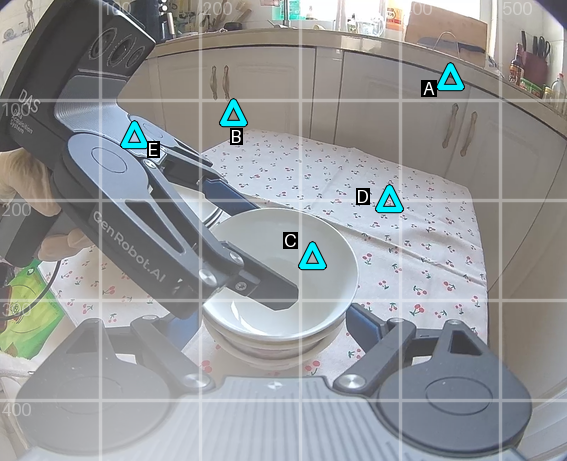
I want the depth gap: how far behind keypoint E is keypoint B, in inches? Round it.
31 inches

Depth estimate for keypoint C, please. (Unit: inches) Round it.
7 inches

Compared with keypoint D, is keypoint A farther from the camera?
yes

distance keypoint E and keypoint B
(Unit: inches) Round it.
35 inches

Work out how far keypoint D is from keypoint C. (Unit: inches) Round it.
11 inches

